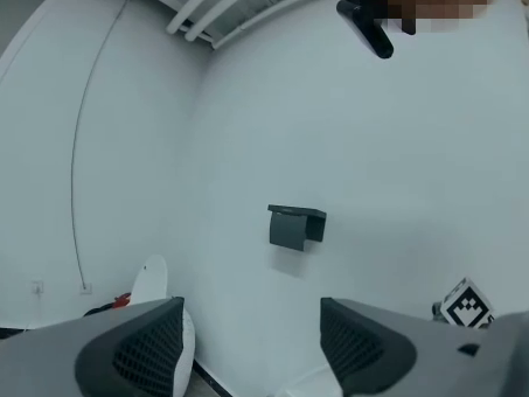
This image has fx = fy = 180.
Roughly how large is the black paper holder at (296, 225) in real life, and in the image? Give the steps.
Physical span ≈ 18.5 cm
Edges: (270, 226), (324, 231)
Span in the image = √((324 - 270)² + (231 - 226)²) = 54 px
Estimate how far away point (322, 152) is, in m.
0.604
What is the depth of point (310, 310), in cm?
55.7
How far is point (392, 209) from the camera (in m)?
0.440
